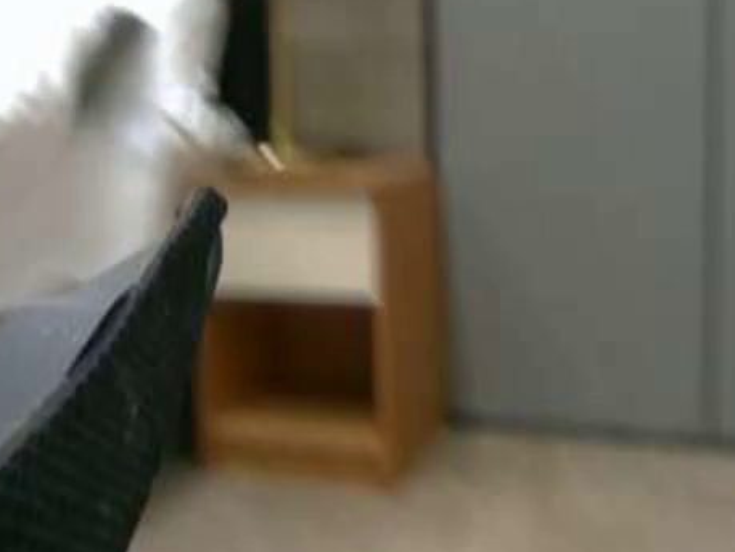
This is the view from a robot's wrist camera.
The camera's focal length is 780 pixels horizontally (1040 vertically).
<question>From where this photo was taken, how far away is pixel column 595, row 240?</question>
<answer>The distance from the camera to pixel column 595, row 240 is 1.50 metres.</answer>
<question>distance between pixel column 177, row 475 and pixel column 658, row 189?</question>
<answer>The vector from pixel column 177, row 475 to pixel column 658, row 189 has a length of 0.99 metres.</answer>
<question>Please compute the straight-line distance between pixel column 451, row 362 and pixel column 510, row 227.</question>
<answer>Pixel column 451, row 362 and pixel column 510, row 227 are 0.26 metres apart.</answer>
<question>Depth to pixel column 510, row 227, please.</question>
<answer>The depth at pixel column 510, row 227 is 1.56 metres.</answer>
<question>Which is nearer to us in this shot, pixel column 658, row 189 or pixel column 451, row 362?</question>
<answer>Of the two, pixel column 658, row 189 and pixel column 451, row 362, the one nearest the camera is pixel column 658, row 189.</answer>
<question>Give the depth of pixel column 595, row 218 relative to the camera.</question>
<answer>Pixel column 595, row 218 has a depth from the camera of 1.49 metres.</answer>
<question>What is the distance between pixel column 595, row 218 and pixel column 578, row 295, measured point to point?</question>
<answer>Straight-line distance, pixel column 595, row 218 to pixel column 578, row 295: 0.12 metres.</answer>
